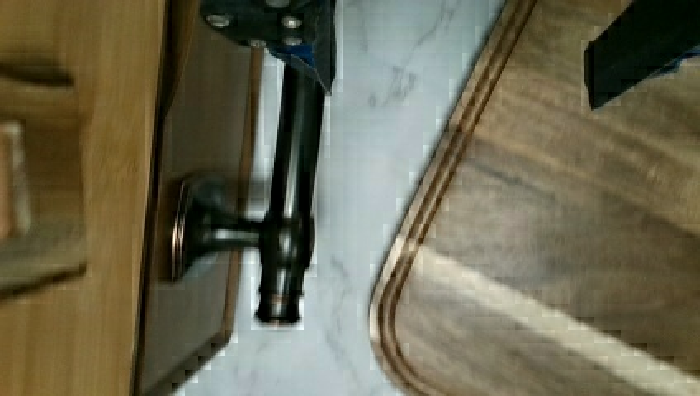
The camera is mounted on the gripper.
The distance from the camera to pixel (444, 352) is 0.310 m.
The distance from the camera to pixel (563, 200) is 0.295 m.
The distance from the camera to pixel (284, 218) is 0.247 m.
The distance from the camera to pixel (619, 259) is 0.294 m.
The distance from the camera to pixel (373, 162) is 0.322 m.
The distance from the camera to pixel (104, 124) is 0.210 m.
